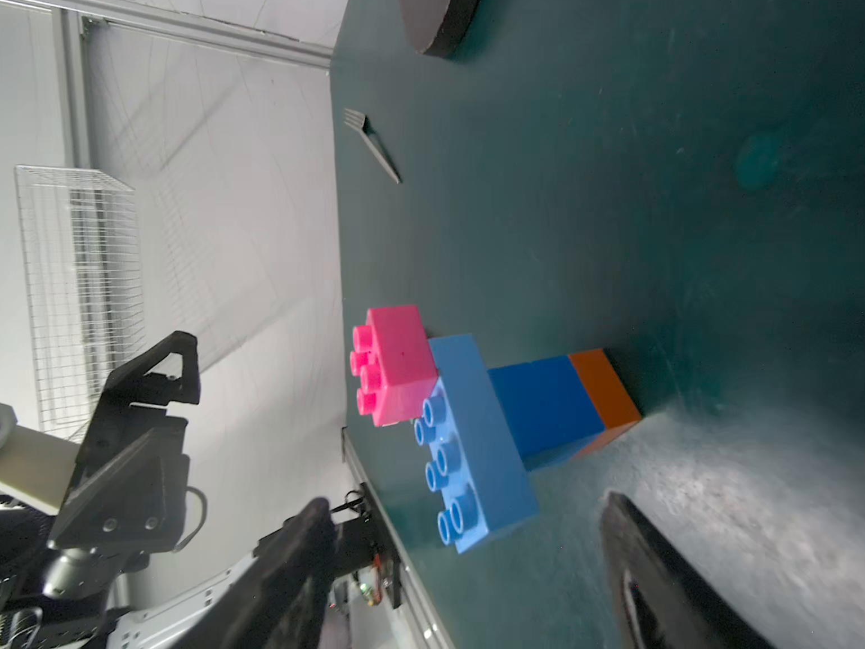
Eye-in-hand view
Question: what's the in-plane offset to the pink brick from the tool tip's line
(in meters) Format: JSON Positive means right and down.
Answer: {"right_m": -0.022, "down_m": -0.014}

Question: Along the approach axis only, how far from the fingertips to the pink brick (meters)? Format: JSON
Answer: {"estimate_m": 0.046}

